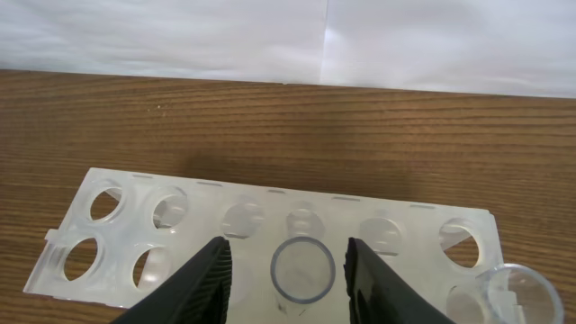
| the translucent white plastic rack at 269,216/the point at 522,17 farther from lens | the point at 522,17 |
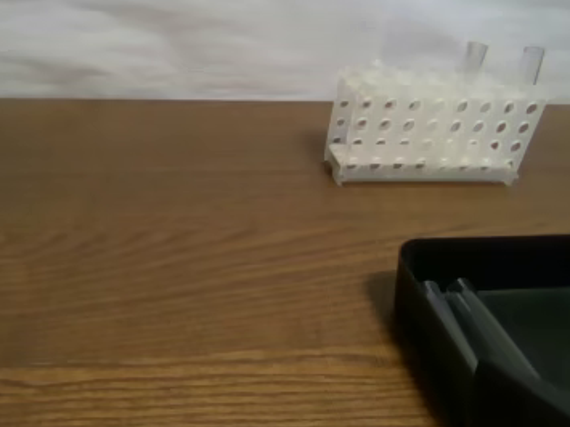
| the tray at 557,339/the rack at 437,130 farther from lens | the rack |
